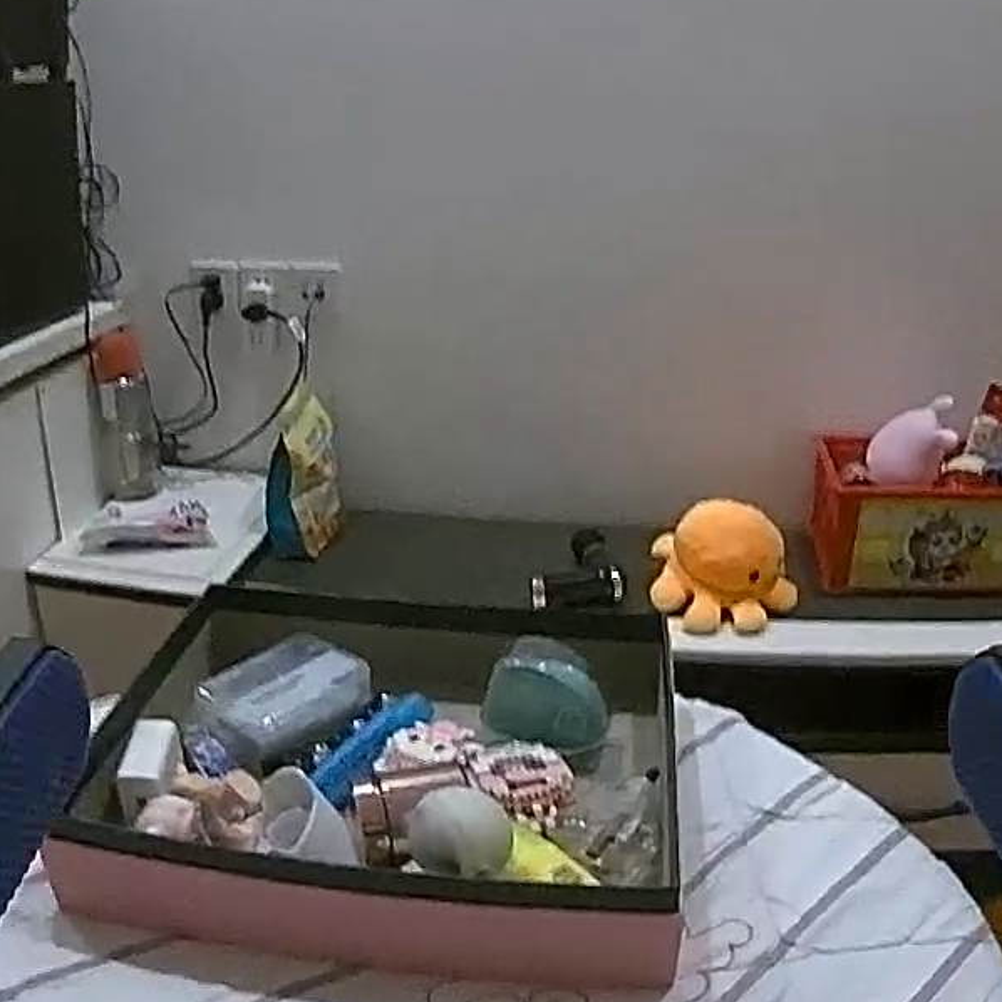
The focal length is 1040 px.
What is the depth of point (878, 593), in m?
1.337
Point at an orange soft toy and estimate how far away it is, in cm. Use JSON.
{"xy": [723, 560], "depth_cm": 127.1}
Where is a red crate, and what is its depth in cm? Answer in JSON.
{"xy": [955, 538], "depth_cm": 131.1}
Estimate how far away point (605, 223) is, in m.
1.486
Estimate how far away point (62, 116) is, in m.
1.435
